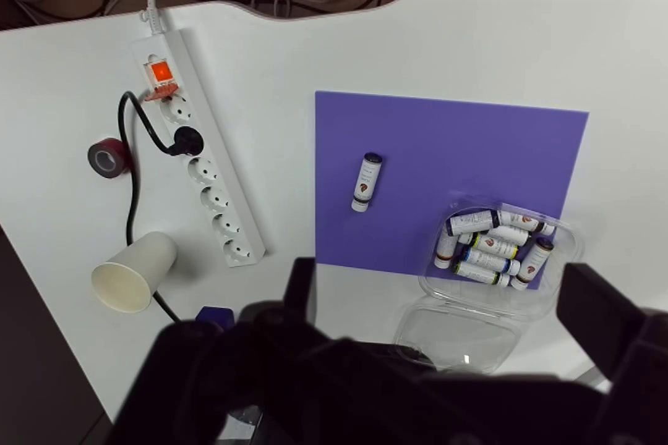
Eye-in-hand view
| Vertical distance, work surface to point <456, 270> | 24 millimetres |
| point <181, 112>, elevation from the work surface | 25 millimetres |
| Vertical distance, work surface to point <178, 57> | 23 millimetres |
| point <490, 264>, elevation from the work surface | 27 millimetres |
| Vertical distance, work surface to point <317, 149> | 0 millimetres |
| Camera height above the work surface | 559 millimetres |
